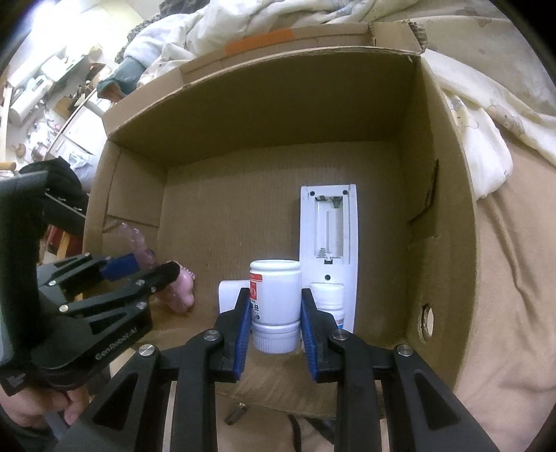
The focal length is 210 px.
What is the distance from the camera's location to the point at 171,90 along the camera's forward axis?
0.23 metres

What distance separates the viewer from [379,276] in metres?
0.15

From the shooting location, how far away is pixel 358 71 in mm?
94

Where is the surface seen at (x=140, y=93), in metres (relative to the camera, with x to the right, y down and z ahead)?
(-0.176, -0.192, 0.186)

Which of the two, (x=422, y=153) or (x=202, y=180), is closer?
(x=422, y=153)

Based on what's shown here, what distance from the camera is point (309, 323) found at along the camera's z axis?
0.09 metres

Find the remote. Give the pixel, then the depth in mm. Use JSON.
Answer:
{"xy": [328, 236], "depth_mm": 158}

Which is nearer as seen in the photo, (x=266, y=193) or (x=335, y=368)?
(x=335, y=368)

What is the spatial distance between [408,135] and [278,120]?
10.6 centimetres

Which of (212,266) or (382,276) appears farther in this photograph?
(212,266)

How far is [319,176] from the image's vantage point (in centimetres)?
18.4

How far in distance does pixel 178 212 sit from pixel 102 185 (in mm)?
100

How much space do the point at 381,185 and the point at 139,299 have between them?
20.5cm

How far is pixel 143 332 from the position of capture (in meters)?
0.10

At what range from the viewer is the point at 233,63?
22.5 cm

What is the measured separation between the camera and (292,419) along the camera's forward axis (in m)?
0.14

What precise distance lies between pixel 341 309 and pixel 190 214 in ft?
0.61

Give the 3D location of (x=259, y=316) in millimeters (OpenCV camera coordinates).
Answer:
(-8, 37, 100)

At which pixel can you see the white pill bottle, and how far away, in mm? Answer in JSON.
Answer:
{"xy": [276, 302], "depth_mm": 97}
